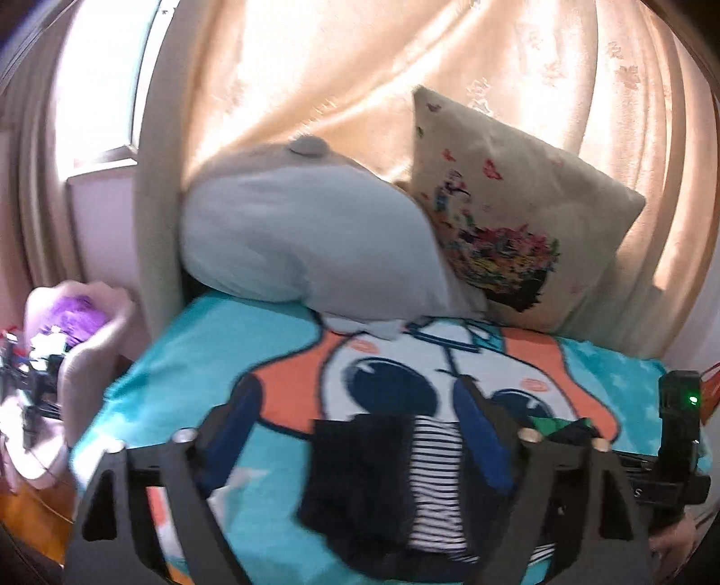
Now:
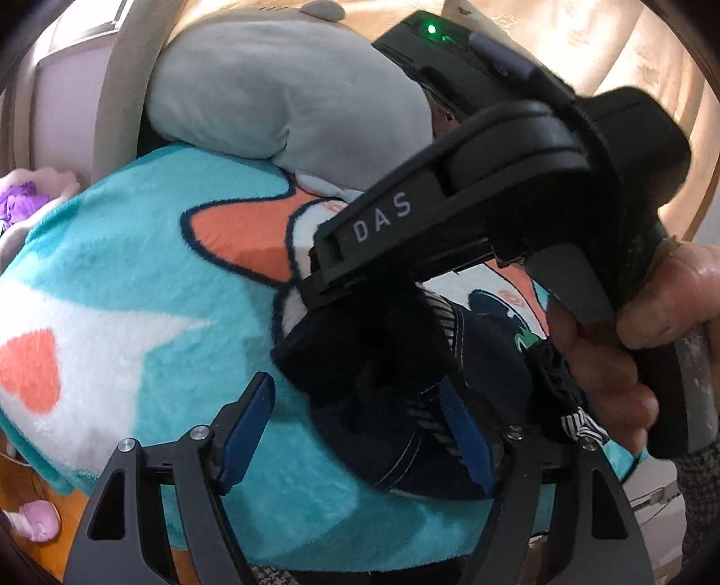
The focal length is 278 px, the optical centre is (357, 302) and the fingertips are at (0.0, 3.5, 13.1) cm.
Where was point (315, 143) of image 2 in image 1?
[331, 290]
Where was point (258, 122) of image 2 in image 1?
[278, 275]
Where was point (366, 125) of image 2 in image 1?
[373, 268]
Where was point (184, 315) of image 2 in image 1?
[244, 467]
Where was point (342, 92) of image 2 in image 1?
[344, 242]
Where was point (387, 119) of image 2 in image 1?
[391, 259]
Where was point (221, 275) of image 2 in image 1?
[266, 434]
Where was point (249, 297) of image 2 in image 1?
[288, 451]
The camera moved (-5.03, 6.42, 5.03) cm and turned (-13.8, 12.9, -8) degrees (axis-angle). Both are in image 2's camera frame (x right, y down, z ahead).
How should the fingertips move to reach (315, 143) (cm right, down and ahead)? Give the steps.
Match in image 1: (331, 290)
Lens distortion: too large to triangulate
Depth: about 25.0 cm
Right of the camera: about -4.4 cm
Down from the camera: about -16.4 cm
Offset = (right, down, depth) - fingertips = (-4.4, -16.4, 25.0) - (0.0, 3.5, 13.1) = (-4.4, -19.9, 11.9) cm
Between the fingers? no
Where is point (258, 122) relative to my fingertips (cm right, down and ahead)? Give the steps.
Match in image 1: (278, 275)
Lens distortion: too large to triangulate
Depth: about 23.2 cm
Right of the camera: about -10.4 cm
Down from the camera: about -18.8 cm
Offset = (right, down, depth) - fingertips = (-10.4, -18.8, 23.2) - (0.0, 3.5, 13.1) = (-10.4, -22.3, 10.1) cm
Between the fingers? no
